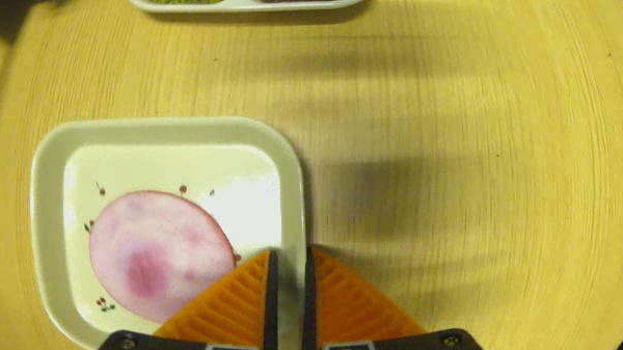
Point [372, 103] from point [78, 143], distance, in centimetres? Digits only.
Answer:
15.7
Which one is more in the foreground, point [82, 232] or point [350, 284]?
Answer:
point [350, 284]
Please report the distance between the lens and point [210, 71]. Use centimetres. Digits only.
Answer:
15.6
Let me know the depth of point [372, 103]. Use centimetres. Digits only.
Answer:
15.3
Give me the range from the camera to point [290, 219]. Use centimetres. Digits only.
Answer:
14.4
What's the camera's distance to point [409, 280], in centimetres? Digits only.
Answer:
14.8
